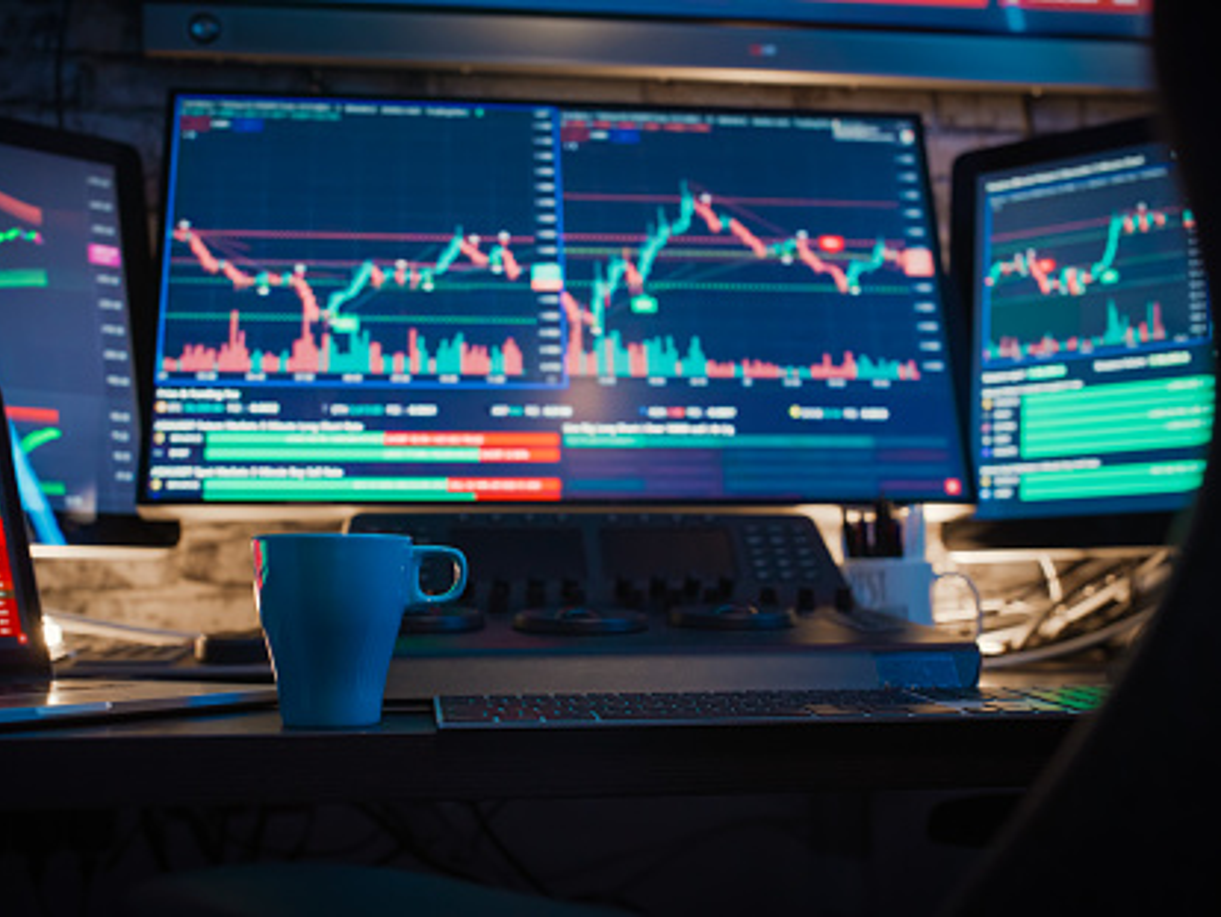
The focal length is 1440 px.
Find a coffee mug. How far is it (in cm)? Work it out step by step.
Location: (337, 617)
Edge pixels: (296, 726), (370, 535)
Size in pixels = √((370 − 296)² + (726 − 535)²) = 205 px
Physical size ≈ 10.8 cm
Distance from the camera = focal length × physical size ÷ size in pixels = 1440 × 10.8 ÷ 205 = 75.9 cm
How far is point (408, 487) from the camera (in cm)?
121.9
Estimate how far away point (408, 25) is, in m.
1.45
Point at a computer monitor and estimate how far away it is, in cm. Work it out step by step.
Location: (547, 305)
Edge pixels: (163, 299), (942, 316)
Size in pixels = √((942 − 163)² + (316 − 299)²) = 779 px
Physical size ≈ 68.5 cm
Distance from the camera = focal length × physical size ÷ size in pixels = 1440 × 68.5 ÷ 779 = 126.6 cm
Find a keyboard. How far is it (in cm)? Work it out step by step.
Location: (765, 709)
Edge pixels: (435, 709), (1101, 697)
Size in pixels = √((1101 − 435)² + (709 − 697)²) = 666 px
Physical size ≈ 34.6 cm
Distance from the camera = focal length × physical size ÷ size in pixels = 1440 × 34.6 ÷ 666 = 74.8 cm
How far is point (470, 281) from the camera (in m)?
1.26
